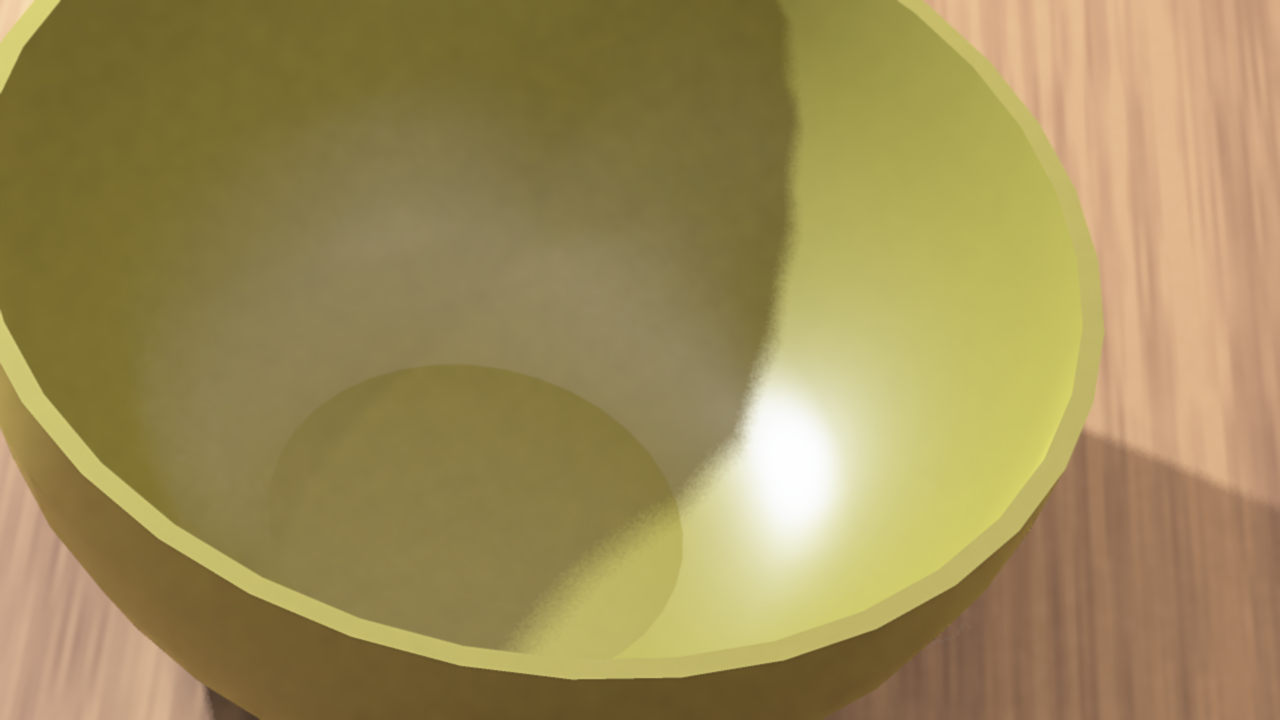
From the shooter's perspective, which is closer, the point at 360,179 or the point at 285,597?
the point at 285,597

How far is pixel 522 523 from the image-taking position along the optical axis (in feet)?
1.763

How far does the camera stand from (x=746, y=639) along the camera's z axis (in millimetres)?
525

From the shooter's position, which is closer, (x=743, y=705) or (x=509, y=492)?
(x=743, y=705)

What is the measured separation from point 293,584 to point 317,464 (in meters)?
0.023

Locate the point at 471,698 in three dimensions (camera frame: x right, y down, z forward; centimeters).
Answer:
(-2.0, 4.1, 44.4)

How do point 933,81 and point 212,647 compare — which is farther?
point 933,81

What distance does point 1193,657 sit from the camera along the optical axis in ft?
1.796

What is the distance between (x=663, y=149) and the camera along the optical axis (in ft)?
1.841

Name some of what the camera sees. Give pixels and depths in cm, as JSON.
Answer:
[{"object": "bowl", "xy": [534, 343], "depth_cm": 56.0}]

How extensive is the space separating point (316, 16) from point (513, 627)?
9.6 cm

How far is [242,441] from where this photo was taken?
1.762 ft

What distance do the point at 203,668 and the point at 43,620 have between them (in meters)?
0.059

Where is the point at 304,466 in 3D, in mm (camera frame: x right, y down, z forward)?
(-49, 15, 538)

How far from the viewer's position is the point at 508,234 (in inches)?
22.19

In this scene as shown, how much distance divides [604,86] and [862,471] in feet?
0.238

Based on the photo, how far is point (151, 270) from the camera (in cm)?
53.5

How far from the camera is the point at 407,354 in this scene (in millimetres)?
555
